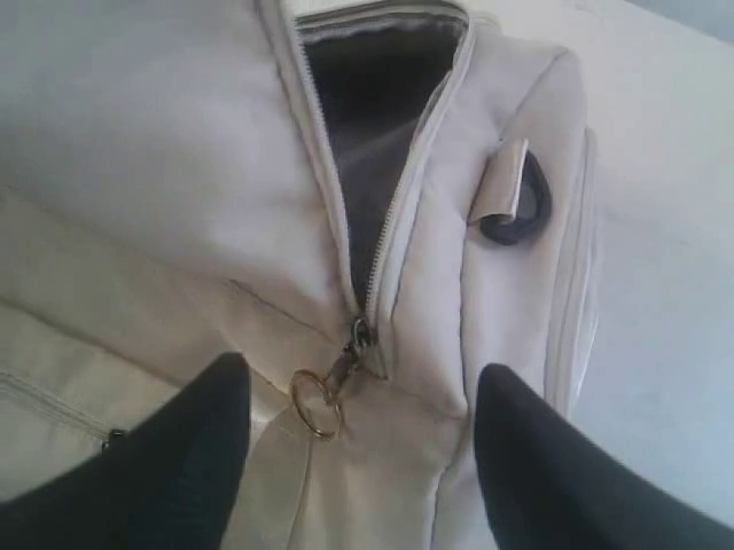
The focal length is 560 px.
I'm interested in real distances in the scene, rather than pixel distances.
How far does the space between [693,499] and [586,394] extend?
0.083m

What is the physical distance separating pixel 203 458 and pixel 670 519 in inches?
2.54

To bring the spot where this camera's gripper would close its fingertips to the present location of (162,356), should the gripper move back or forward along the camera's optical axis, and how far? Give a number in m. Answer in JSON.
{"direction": "forward", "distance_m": 0.164}

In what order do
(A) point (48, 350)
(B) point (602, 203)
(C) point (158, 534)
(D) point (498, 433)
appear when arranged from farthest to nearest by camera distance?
1. (B) point (602, 203)
2. (A) point (48, 350)
3. (D) point (498, 433)
4. (C) point (158, 534)

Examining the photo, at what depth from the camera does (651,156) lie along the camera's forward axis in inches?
18.81

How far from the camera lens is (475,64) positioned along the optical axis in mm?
286

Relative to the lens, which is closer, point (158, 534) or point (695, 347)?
point (158, 534)

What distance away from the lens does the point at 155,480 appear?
0.071 m

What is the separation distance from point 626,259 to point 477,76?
0.222 meters

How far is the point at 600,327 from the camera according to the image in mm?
401

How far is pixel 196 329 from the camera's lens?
286mm

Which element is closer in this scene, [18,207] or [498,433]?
[498,433]

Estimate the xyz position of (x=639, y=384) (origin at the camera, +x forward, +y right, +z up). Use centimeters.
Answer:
(38.2, 18.3, -9.0)

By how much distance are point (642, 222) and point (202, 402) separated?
431mm

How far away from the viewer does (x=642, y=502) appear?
7.2 cm

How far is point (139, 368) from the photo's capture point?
282 millimetres

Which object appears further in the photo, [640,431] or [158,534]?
[640,431]

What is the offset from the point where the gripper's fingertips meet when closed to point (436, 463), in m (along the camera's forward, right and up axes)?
(0.100, 0.028, -0.051)

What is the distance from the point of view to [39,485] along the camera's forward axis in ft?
0.910

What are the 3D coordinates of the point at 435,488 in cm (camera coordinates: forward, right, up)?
(22.0, 2.7, -9.2)

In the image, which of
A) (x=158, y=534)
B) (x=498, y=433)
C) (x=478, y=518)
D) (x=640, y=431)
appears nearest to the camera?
(x=158, y=534)

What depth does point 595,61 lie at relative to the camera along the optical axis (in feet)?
1.737

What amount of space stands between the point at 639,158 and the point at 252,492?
398 millimetres

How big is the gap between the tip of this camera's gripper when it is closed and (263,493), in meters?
0.175

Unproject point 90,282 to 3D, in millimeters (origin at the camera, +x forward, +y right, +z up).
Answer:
(295, -143, -16)

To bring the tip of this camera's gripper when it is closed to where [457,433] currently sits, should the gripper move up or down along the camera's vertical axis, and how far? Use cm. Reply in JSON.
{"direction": "down", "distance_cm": 3.9}

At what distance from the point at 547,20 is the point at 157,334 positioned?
473 mm
